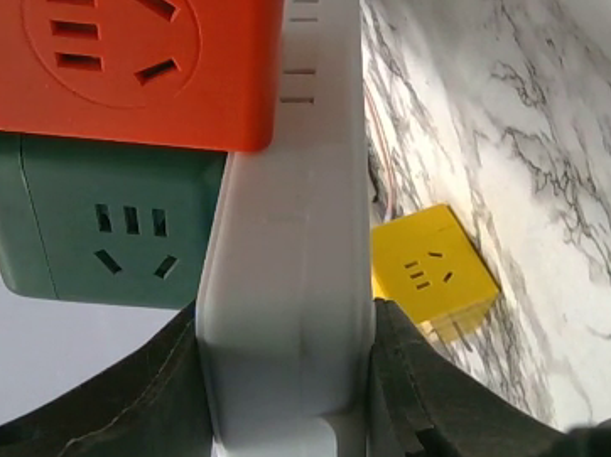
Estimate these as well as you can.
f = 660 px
What's farther from the viewpoint: the surface at (301, 24) or the surface at (54, 169)? Answer: The surface at (301, 24)
In terms of distance from the camera, does the surface at (417, 360) exceed the surface at (272, 188)? Answer: No
How far from the camera would you say the surface at (103, 301) is (centimeters)? Answer: Around 17.2 cm
